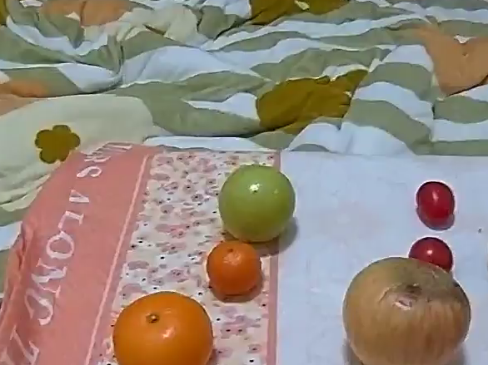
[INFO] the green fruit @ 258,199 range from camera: 0.43 metres
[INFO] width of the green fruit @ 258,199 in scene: 0.05 metres
